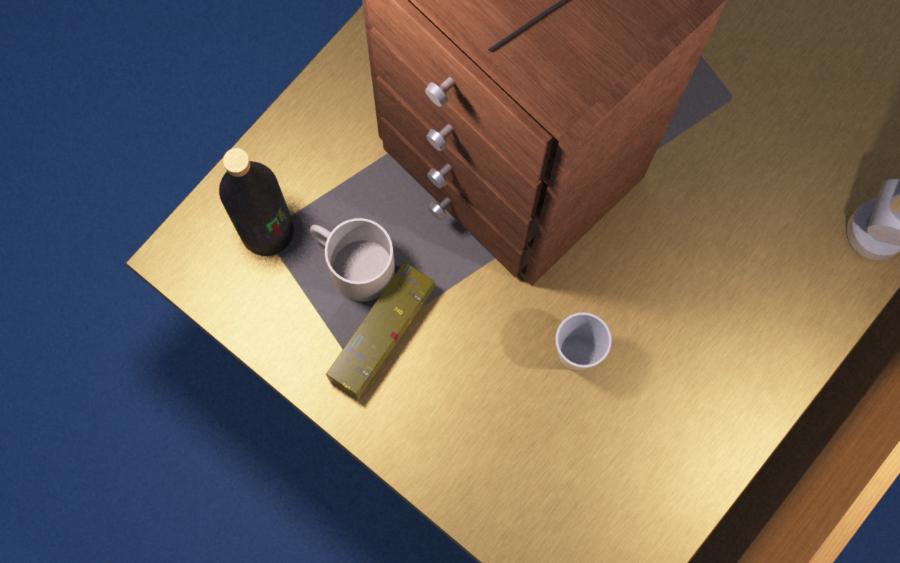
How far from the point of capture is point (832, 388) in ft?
7.450

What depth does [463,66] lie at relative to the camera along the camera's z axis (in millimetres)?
1376

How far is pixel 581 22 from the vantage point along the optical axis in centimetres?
137.0

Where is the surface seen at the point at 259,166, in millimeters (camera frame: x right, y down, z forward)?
(-240, -144, 1717)

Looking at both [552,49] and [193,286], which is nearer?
[552,49]

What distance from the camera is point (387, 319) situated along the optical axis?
1846 millimetres

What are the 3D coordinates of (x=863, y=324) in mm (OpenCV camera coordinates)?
(573, 60, 1891)

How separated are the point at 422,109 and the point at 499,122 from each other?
0.218 meters

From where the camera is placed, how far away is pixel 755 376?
187.3 cm

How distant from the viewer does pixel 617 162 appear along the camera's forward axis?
64.65 inches

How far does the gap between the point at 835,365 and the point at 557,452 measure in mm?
403

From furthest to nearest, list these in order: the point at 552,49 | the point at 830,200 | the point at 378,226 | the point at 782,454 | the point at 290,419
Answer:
1. the point at 290,419
2. the point at 782,454
3. the point at 830,200
4. the point at 378,226
5. the point at 552,49

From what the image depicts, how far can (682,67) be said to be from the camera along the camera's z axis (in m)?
1.482

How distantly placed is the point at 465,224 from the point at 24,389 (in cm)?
102.4

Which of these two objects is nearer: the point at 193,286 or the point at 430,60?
the point at 430,60

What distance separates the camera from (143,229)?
8.360ft

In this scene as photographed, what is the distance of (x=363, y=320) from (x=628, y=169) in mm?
407
